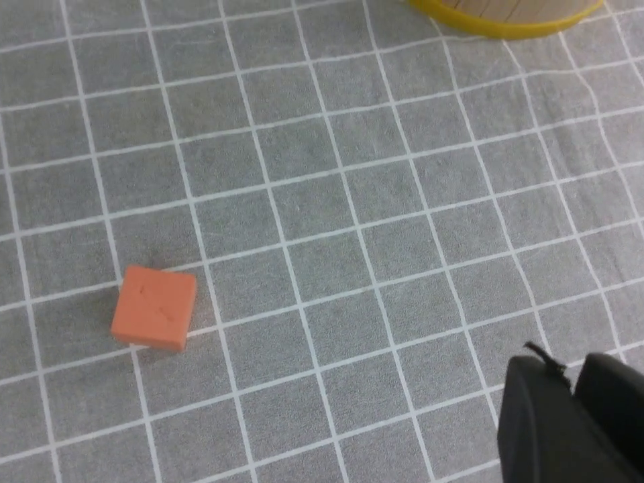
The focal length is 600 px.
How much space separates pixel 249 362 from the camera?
349 mm

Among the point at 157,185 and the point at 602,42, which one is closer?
the point at 157,185

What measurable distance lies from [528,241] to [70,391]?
0.973 ft

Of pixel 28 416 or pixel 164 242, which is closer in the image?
pixel 28 416

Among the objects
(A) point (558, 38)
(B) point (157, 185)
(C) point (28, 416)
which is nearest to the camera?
(C) point (28, 416)

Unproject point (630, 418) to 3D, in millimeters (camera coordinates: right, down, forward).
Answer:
(48, 28, 94)

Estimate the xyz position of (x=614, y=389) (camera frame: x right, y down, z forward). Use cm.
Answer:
(4.9, 2.5, 10.1)

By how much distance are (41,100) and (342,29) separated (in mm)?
204

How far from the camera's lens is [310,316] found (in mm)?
364

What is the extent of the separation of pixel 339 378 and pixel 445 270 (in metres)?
0.099

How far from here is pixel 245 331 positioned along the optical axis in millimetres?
354

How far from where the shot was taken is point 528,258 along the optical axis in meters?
0.404

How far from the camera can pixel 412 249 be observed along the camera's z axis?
1.278ft

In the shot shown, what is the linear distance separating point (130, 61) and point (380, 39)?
0.564ft

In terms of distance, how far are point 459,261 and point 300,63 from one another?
6.77 inches

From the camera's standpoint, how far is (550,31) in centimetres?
45.6

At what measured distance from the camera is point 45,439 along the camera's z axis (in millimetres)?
319

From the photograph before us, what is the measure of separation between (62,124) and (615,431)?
0.358m

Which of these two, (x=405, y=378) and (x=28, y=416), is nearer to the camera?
(x=28, y=416)

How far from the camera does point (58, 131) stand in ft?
1.217

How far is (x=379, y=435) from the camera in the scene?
1.147 feet

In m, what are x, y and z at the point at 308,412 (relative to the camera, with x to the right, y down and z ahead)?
(-0.007, 0.098, 0.347)

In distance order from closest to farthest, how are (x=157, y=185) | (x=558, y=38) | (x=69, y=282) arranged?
(x=69, y=282) < (x=157, y=185) < (x=558, y=38)
